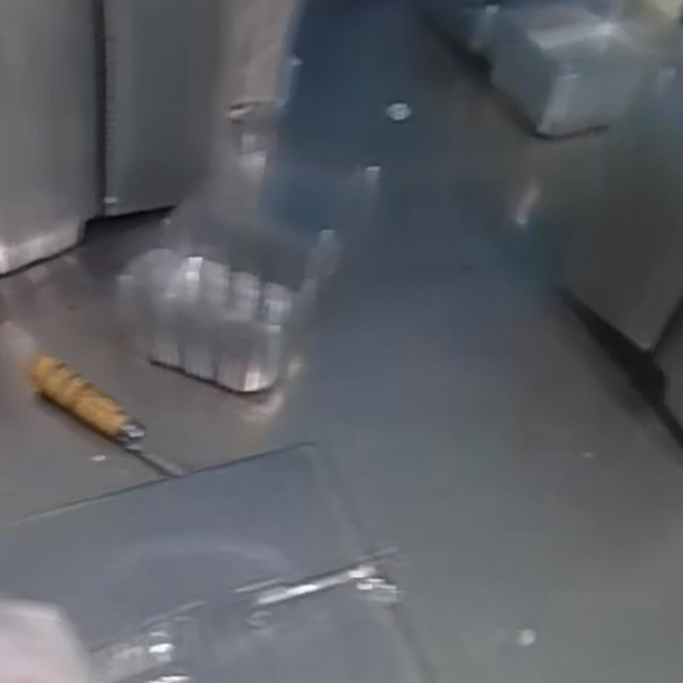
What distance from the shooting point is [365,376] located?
2.342ft

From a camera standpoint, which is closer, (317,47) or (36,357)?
(36,357)

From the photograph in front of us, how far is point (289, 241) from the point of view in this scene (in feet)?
2.352

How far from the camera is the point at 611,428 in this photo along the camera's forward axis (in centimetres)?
71.9

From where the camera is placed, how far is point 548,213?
0.858 m

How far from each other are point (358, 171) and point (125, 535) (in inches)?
15.51

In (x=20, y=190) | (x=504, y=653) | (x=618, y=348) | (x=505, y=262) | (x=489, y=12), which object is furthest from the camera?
(x=489, y=12)

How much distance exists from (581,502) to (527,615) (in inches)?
4.19

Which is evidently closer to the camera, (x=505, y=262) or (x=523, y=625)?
(x=523, y=625)

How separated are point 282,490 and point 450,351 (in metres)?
0.267

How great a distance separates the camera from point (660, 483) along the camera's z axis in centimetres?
69.6

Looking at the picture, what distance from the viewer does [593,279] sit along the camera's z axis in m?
0.773

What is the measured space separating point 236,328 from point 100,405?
11.0 cm

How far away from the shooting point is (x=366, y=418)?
0.695 metres

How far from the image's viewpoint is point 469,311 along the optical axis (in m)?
0.773

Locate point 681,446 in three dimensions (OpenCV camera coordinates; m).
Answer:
(0.256, 0.080, 0.713)

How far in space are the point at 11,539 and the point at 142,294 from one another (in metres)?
0.232

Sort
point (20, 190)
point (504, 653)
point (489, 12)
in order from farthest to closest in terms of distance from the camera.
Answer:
1. point (489, 12)
2. point (20, 190)
3. point (504, 653)

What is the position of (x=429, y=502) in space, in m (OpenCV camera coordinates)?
(0.063, 0.116, 0.660)

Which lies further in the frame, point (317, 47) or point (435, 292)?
point (317, 47)

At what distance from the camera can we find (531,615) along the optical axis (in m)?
0.610

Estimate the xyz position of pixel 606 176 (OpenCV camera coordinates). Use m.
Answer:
(0.232, -0.145, 0.832)

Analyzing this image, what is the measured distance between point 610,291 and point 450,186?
0.197 meters
